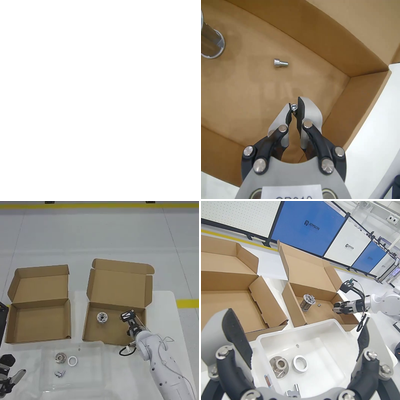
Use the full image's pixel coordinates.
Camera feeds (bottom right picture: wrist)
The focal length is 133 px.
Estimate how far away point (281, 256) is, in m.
0.606
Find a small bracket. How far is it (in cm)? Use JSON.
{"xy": [293, 391], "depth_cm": 31.9}
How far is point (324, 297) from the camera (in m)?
0.706
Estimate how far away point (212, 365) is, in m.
0.085
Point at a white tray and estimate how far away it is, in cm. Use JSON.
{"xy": [336, 332], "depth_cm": 45.5}
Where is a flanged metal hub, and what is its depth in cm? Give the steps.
Pixel: (278, 367)
Edges: (275, 356), (284, 376)
Span in the image = sqrt((284 - 275)^2 + (376 - 356)^2) = 22 px
Actual span ≈ 5.6 cm
Depth = focal length * actual span / span in the image = 133 * 5.6 / 22 = 33.9 cm
